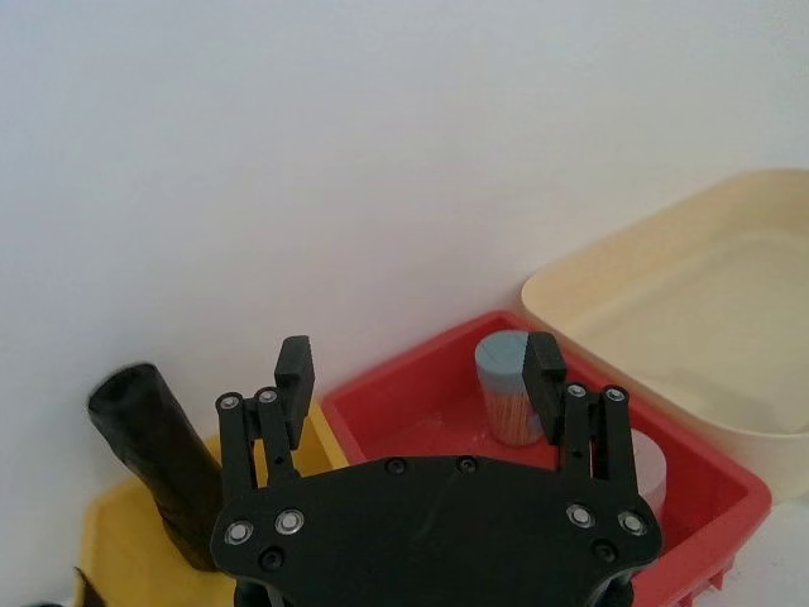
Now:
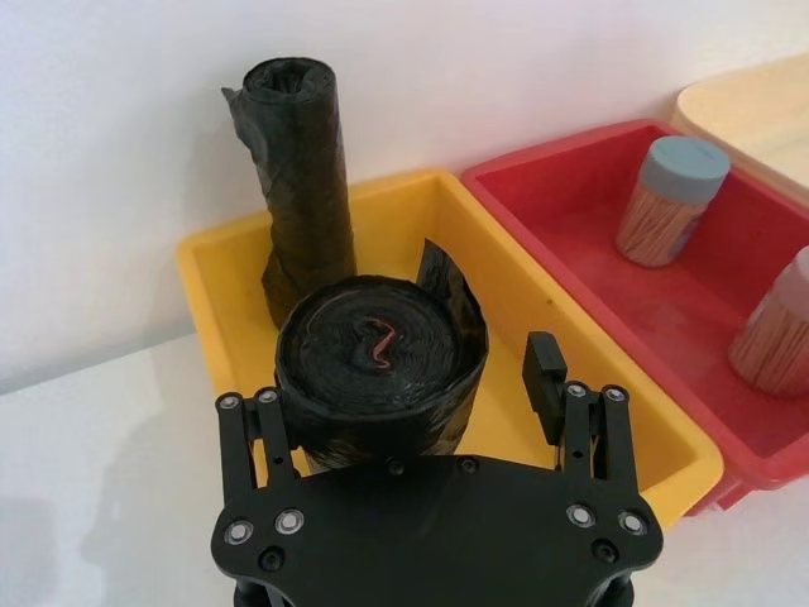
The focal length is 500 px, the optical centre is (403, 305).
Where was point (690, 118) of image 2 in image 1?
[529, 307]
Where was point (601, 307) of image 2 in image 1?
hidden
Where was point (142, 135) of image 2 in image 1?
[43, 439]
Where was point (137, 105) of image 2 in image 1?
[35, 421]
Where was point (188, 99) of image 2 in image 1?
[74, 407]
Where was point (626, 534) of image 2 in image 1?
on the gripper
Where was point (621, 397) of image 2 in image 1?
on the gripper
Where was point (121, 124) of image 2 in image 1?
[26, 436]
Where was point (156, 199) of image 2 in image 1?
[66, 478]
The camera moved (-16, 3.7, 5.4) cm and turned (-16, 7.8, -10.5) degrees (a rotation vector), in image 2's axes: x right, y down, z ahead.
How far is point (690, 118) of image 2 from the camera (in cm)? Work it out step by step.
Same point in image 1: (529, 307)
Lens distortion: small
Corrected for the turn = (529, 307) rotated by (16, -7.8, 10.5) degrees = (472, 184)
Parallax in x = 472 − 690 = -218 px
Pixels from centre = 472 − 403 = 69 px
Depth = (focal length × move right − pixels from centre × move ahead) / parallax = (500 × (-16) − 69 × 5.4) / (-218) = (-8000 − 372.6) / (-218) = -8372.6 / (-218) = 38.4 cm
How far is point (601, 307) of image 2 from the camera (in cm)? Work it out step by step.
Same point in image 1: hidden, so can't triangulate
Estimated depth ≈ 25.1 cm
